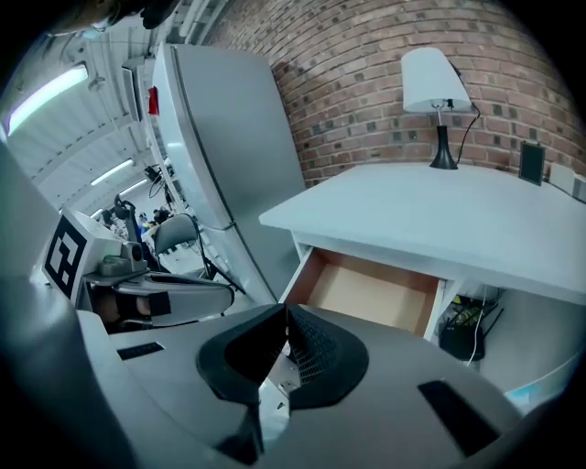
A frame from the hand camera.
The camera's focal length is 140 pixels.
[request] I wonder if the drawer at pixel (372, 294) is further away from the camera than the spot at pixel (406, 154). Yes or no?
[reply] no
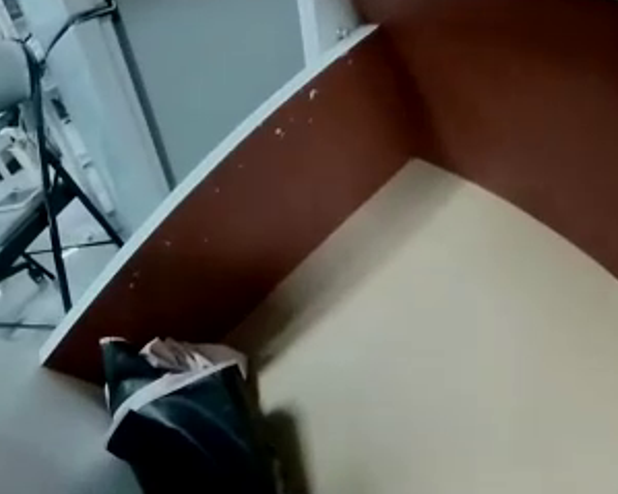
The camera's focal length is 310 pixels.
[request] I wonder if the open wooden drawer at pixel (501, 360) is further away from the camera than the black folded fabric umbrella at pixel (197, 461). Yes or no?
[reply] yes
